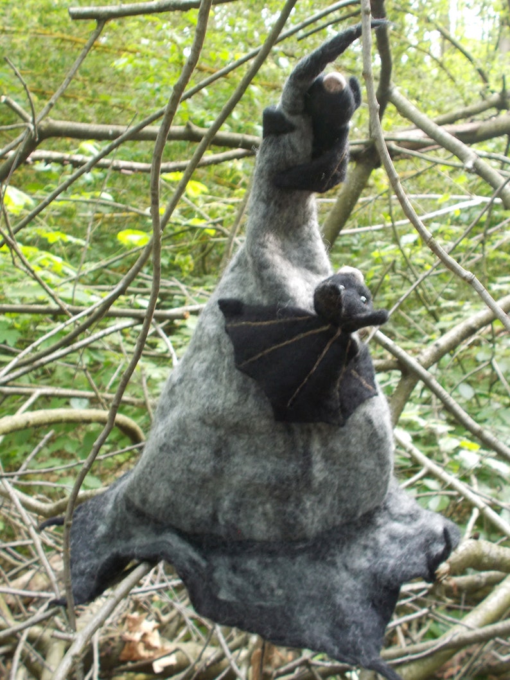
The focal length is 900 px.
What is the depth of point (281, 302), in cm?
80.9
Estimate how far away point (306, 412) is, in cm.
80.1
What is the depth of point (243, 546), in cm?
86.6
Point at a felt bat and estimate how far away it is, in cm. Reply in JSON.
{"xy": [309, 350], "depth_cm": 78.6}
